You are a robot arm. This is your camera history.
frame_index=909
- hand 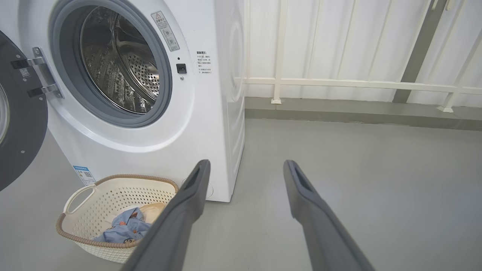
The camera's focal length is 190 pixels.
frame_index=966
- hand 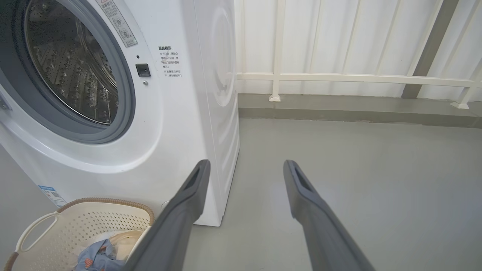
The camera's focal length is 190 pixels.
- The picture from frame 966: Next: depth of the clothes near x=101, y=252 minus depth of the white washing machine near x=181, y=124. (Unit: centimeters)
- 8.3 cm
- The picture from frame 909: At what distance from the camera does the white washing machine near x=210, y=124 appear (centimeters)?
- 47.4 cm
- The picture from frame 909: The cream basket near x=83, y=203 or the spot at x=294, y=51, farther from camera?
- the spot at x=294, y=51
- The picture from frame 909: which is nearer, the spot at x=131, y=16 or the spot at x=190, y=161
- the spot at x=131, y=16
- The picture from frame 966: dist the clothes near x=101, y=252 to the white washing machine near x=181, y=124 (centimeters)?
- 37.8 cm
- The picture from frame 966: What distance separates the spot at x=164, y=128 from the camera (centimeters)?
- 35.9 cm
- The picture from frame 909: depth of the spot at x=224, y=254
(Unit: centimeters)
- 50.3 cm
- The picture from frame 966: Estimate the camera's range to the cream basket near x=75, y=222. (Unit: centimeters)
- 49.2 cm
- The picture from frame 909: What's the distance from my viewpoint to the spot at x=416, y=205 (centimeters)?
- 61.2 cm
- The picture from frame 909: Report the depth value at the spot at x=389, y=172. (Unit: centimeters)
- 76.0 cm
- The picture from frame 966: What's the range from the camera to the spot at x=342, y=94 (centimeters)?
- 122.0 cm
